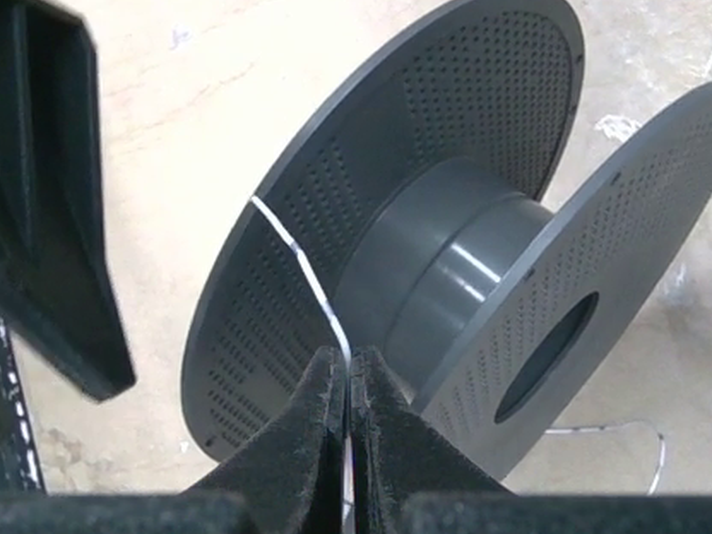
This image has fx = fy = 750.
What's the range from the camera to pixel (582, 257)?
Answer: Approximately 17.9 centimetres.
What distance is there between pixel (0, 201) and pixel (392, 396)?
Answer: Approximately 7.9 centimetres.
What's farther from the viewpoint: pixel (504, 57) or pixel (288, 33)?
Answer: Pixel (288, 33).
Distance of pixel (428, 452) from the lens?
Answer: Approximately 9.1 centimetres.
